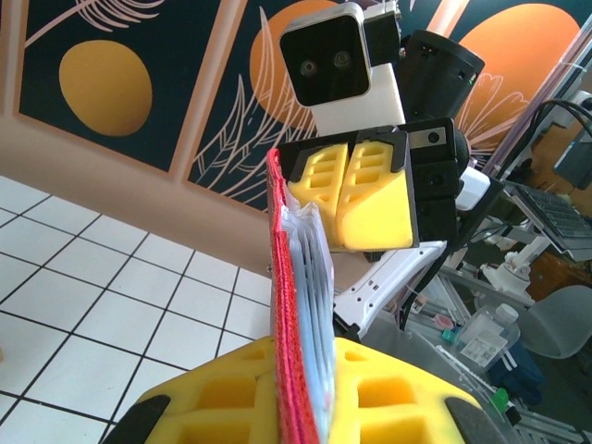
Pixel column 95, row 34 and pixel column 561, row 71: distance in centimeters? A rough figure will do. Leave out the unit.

85

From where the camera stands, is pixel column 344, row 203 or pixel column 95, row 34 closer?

pixel column 344, row 203

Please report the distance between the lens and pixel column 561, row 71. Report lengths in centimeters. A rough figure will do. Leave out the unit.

65

